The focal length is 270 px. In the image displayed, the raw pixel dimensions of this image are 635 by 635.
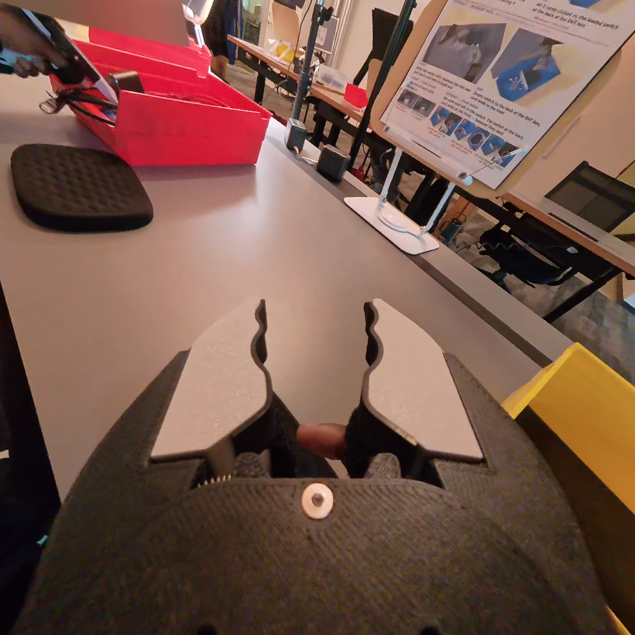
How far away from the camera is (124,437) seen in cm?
6.4

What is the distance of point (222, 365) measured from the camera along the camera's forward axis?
0.09 metres

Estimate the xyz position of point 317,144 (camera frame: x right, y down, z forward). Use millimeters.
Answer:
(-5, -1710, 2632)

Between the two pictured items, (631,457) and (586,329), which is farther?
(586,329)

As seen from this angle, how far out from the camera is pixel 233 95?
0.57 metres

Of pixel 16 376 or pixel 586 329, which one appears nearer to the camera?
pixel 16 376

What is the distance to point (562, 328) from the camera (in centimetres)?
230.8

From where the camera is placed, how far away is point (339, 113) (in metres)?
2.08

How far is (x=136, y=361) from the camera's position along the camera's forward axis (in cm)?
22.9

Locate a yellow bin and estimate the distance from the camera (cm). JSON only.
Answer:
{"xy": [584, 429], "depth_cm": 30.8}

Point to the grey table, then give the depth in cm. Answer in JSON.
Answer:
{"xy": [240, 240], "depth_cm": 39.6}

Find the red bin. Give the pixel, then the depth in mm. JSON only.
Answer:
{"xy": [192, 137], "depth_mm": 456}

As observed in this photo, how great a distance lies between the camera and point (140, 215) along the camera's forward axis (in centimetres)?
33.5

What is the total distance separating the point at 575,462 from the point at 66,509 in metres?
0.46

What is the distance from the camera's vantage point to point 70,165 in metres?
0.35

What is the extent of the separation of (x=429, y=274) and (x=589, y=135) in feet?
22.27

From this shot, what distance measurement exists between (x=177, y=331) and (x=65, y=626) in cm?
24.8

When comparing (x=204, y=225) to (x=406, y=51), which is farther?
(x=406, y=51)

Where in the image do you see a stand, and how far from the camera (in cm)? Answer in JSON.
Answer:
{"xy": [498, 86], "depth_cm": 44.0}

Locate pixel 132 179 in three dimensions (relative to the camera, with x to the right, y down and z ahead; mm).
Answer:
(-261, -194, 375)

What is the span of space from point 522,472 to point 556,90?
598mm
